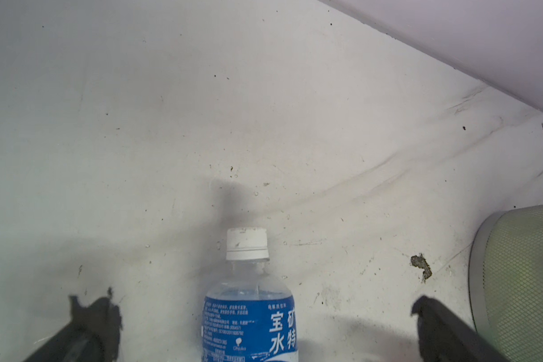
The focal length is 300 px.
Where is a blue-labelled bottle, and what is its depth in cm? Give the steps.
Location: (250, 341)
Edges: (202, 311), (295, 311)
Size in pixels = 295 - 202 = 93 px
Physical size ≈ 6.1 cm
Distance = focal length · physical size / size in pixels = 300 · 6.1 / 93 = 19.7 cm
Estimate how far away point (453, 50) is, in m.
0.46
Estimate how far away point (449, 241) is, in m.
0.35
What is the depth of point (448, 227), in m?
0.36
